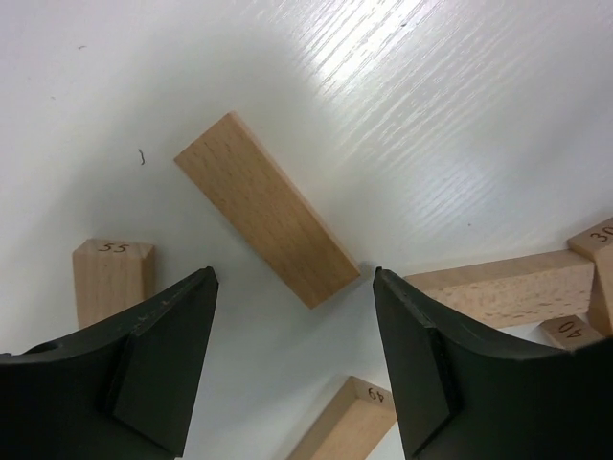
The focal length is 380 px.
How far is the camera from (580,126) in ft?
0.46

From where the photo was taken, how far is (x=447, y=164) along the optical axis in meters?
0.14

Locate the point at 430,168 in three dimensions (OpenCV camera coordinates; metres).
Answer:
(0.046, -0.024, 0.142)

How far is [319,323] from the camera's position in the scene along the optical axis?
161 mm

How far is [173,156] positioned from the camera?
0.13m

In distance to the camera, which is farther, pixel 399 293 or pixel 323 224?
pixel 323 224

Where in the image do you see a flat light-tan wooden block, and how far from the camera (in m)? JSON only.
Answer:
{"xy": [266, 220], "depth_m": 0.135}

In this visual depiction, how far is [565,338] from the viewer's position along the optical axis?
163 millimetres

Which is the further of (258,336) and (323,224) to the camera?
(258,336)

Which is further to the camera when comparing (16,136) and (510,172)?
(510,172)

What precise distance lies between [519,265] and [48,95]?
0.18 m

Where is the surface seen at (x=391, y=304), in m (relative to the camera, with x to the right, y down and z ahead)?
(0.025, 0.023, 0.118)

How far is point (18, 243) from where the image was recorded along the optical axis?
0.14 metres

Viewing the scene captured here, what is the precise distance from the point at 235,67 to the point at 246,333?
0.10 metres

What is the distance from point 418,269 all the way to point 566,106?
0.08 meters

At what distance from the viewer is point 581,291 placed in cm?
15.3

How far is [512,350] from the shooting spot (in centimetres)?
6.6

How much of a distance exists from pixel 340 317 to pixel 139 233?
0.288 feet
